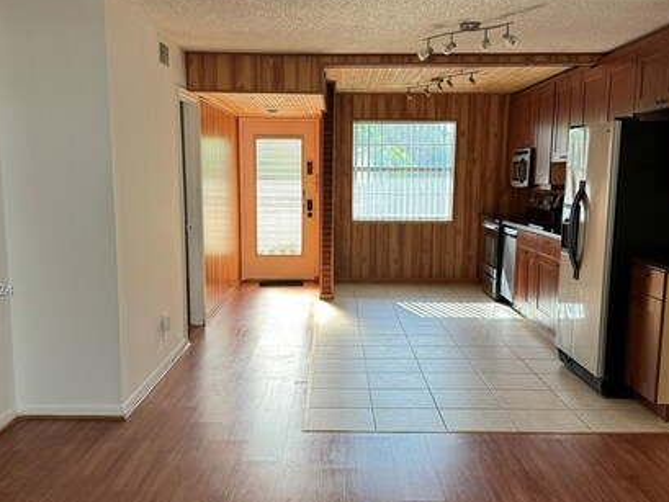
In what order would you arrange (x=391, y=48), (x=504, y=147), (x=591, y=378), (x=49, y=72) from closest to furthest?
(x=49, y=72) → (x=591, y=378) → (x=391, y=48) → (x=504, y=147)

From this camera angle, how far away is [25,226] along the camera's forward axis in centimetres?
365

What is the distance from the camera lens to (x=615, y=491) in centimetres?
292

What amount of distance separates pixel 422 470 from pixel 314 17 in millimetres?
2824

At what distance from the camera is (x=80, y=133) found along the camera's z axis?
3592mm

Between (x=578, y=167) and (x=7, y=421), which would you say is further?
(x=578, y=167)

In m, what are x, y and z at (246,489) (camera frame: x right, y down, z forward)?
(-0.40, 1.09, 2.89)

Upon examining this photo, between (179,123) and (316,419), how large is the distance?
270 cm

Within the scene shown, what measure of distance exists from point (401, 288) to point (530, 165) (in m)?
2.13

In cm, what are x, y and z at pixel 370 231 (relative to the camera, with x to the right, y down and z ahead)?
(47, -25, 857)

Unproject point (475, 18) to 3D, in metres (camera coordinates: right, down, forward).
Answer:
(0.91, -1.50, 4.32)

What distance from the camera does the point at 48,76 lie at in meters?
3.57

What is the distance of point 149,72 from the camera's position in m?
4.36

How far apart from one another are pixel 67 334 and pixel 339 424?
1.65 meters

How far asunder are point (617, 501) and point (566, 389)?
1568 mm

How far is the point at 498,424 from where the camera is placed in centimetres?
372

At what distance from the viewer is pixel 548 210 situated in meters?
7.28

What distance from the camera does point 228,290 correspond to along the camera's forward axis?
25.5ft

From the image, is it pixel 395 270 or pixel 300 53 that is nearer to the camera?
pixel 300 53

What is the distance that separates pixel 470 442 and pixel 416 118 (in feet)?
18.4

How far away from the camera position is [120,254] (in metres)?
3.72

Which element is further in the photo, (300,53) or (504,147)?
(504,147)

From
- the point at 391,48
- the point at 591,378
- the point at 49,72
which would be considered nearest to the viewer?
the point at 49,72
